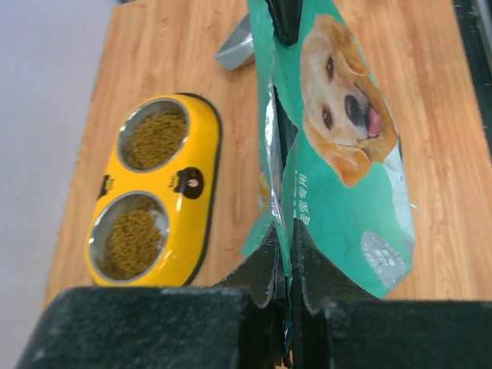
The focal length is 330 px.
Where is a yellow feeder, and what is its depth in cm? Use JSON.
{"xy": [169, 190], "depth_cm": 49.8}
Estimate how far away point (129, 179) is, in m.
0.53
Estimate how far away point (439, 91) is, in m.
0.49
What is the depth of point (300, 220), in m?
0.14
